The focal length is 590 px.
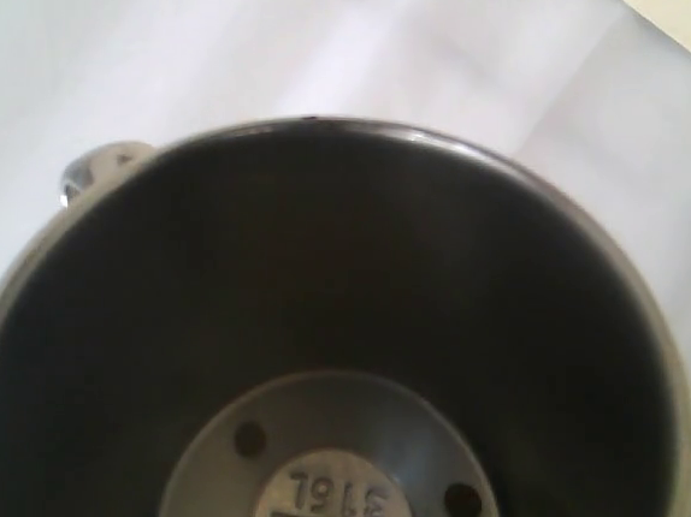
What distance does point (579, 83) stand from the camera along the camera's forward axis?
463 mm

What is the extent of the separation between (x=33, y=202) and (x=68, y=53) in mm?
113

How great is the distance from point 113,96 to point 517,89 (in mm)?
306

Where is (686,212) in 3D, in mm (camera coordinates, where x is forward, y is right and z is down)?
(486, 274, -38)

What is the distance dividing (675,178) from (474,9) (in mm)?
210

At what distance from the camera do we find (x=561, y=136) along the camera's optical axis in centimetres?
46.8

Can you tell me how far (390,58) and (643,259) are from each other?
0.260 m

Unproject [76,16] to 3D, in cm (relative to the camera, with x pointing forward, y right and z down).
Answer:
(42.7, -19.6, -17.7)

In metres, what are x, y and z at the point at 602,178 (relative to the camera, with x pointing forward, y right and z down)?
(0.476, 0.203, -0.064)

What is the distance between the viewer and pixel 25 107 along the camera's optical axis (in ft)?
1.419

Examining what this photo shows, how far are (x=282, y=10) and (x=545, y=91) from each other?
0.211m

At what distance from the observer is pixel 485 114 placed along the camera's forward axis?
0.461 m

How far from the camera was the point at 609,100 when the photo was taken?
46.7cm

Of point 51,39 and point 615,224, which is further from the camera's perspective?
point 615,224

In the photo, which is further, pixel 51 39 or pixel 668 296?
pixel 668 296

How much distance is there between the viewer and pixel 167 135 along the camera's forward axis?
44.4 centimetres

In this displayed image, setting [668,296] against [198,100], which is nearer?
[198,100]

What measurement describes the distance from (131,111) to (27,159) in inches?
3.35

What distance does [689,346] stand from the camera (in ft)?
1.660

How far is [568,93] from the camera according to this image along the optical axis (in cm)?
46.3

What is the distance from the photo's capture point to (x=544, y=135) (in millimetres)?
467
